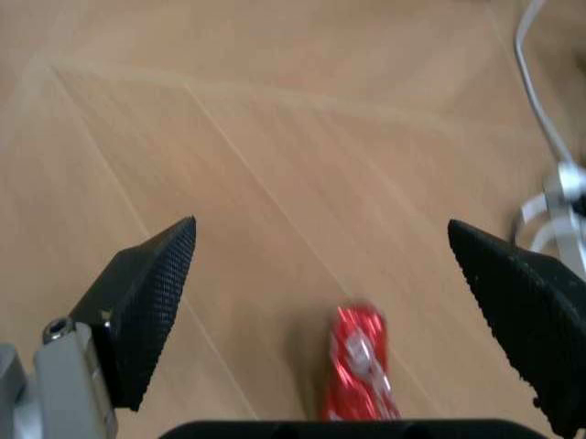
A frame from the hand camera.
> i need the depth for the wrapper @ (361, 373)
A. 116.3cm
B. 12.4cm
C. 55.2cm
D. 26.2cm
D
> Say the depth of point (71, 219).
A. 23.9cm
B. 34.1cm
B
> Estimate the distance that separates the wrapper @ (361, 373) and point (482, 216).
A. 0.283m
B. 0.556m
A
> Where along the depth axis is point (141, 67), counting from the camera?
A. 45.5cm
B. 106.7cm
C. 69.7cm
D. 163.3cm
A
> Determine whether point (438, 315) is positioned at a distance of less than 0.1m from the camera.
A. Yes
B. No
B
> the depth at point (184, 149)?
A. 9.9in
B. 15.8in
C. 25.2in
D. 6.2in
B
